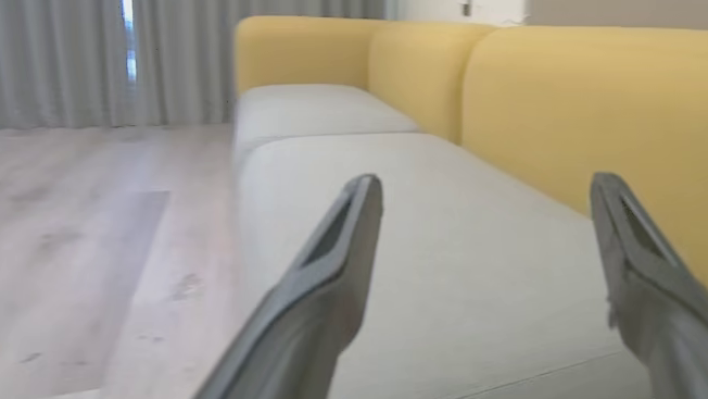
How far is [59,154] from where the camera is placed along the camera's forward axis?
2769mm

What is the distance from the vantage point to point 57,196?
218.2 cm

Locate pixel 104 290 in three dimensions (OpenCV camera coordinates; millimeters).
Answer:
(-586, 215, 1469)

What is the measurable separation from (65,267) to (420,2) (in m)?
2.000

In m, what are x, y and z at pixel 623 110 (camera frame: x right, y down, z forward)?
(0.461, -0.151, 0.836)

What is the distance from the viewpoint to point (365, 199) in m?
0.096

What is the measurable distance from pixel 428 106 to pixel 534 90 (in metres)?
0.659

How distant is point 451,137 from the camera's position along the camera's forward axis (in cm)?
163.6

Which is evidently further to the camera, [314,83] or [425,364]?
[314,83]

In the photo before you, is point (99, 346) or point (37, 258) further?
point (37, 258)

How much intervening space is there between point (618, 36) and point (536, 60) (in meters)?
0.235

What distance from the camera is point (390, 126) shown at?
5.310 ft

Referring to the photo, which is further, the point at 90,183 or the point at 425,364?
the point at 90,183

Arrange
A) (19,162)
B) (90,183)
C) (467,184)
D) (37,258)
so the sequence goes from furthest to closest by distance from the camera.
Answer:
(19,162), (90,183), (37,258), (467,184)

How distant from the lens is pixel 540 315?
1.915 feet

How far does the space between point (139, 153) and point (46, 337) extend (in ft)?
5.204

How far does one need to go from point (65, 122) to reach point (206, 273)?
2.253m

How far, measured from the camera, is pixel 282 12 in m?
3.366

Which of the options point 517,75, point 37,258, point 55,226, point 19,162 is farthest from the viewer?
point 19,162

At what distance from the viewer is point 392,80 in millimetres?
2198

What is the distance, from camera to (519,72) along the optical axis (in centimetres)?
120.0

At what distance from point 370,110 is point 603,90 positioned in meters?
1.108

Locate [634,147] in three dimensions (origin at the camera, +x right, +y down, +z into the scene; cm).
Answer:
(46.6, -8.4, 81.3)
